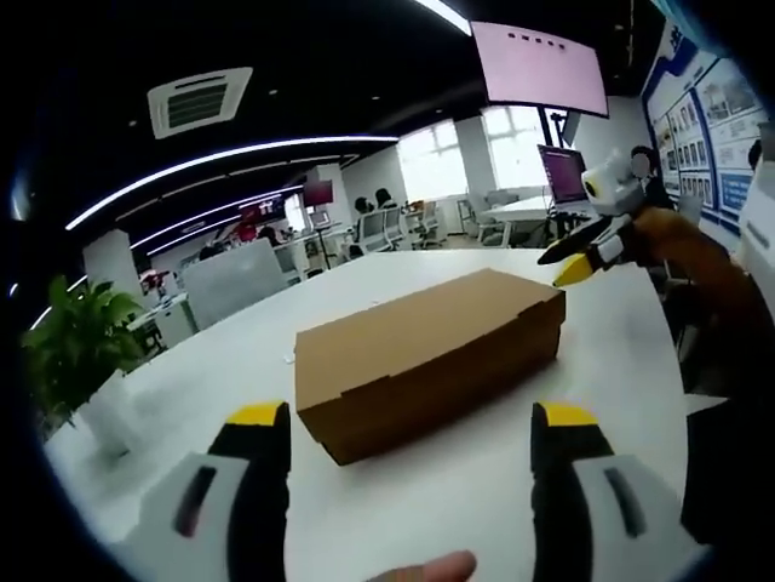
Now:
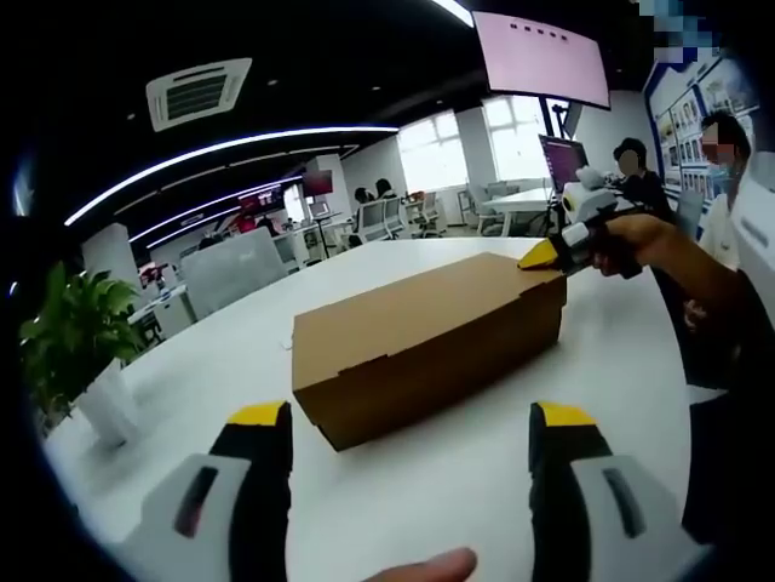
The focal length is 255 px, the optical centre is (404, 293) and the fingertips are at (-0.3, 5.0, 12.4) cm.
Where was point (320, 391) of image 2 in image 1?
[323, 410]
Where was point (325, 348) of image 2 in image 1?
[328, 367]
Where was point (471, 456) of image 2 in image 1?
[473, 468]
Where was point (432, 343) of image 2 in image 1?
[433, 366]
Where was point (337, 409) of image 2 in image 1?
[340, 427]
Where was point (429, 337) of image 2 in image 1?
[430, 361]
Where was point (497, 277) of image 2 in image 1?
[497, 294]
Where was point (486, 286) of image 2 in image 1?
[485, 308]
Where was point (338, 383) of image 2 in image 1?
[340, 403]
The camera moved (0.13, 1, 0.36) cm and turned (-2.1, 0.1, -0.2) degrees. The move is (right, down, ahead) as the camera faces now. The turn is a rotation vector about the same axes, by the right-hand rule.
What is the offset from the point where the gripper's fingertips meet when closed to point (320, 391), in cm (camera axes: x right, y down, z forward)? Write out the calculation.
Match in image 1: (323, 410)
Lens distortion: too large to triangulate
Depth by eye ≈ 17.5 cm
Right of the camera ≈ -6.4 cm
Down from the camera ≈ 7.3 cm
From the fingertips = (right, down, depth) − fingertips = (-6.4, 7.3, 17.5) − (-0.3, 5.0, 12.4) = (-6.1, 2.3, 5.1) cm
If I closed now, would that point be between the fingertips? no
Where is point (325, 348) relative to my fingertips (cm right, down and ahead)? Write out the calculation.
Match in image 1: (328, 367)
Lens distortion: small
Corrected for the turn = (328, 367) rotated by (2.1, -0.1, 0.2) degrees = (328, 357)
Shift in y = 357 − 348 = 9 px, too small to triangulate
Depth by eye ≈ 21.7 cm
Right of the camera ≈ -7.1 cm
Down from the camera ≈ 4.9 cm
From the fingertips = (right, down, depth) − fingertips = (-7.1, 4.9, 21.7) − (-0.3, 5.0, 12.4) = (-6.8, -0.1, 9.3) cm
If I closed now, would that point be between the fingertips? no
